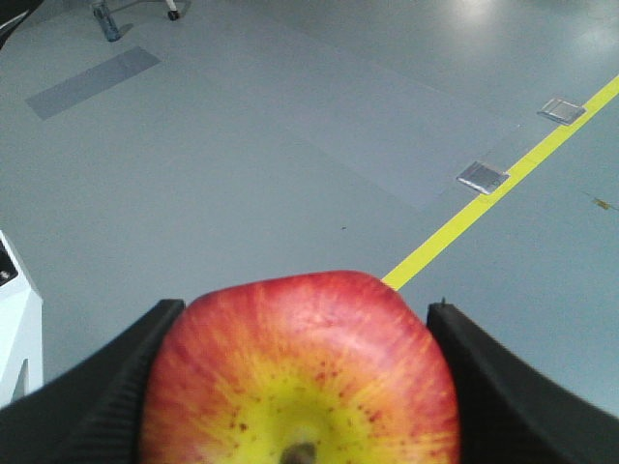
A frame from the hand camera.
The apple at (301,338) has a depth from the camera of 0.09 m.
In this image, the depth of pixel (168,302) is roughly 0.12 m.
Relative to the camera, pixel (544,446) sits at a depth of 0.07 m.
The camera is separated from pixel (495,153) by 1.60 m.
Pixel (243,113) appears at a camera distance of 1.94 m.
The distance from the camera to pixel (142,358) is 0.09 m.
